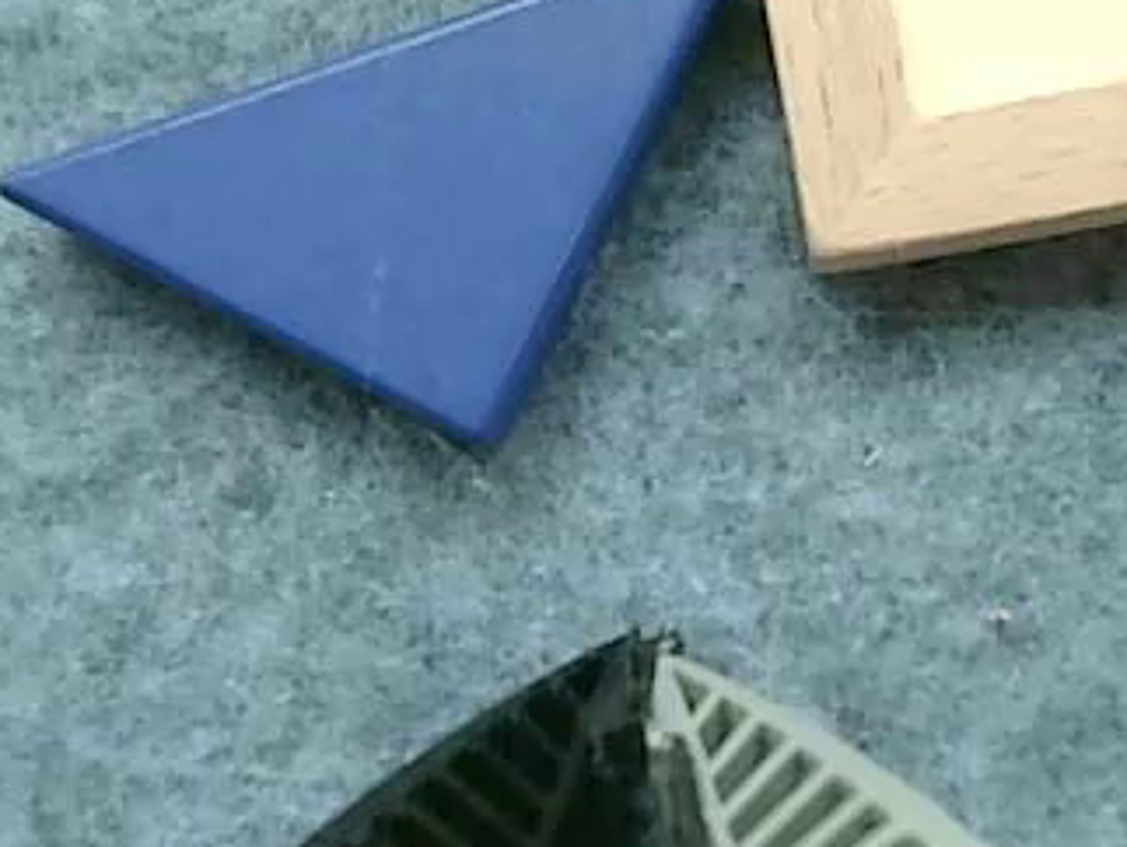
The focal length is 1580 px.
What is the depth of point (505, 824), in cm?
10.6
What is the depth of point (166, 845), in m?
0.14
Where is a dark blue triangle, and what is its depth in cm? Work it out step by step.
Pixel: (418, 208)
Opposite edges: (368, 49), (502, 436)
Apparent span = √((502 - 368)² + (436 - 49)²) = 410 px
Real span ≈ 3.3 cm
Distance from the camera = focal length · real span / apparent span = 1580 · 3.3 / 410 = 12.7 cm
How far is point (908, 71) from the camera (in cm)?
13.2
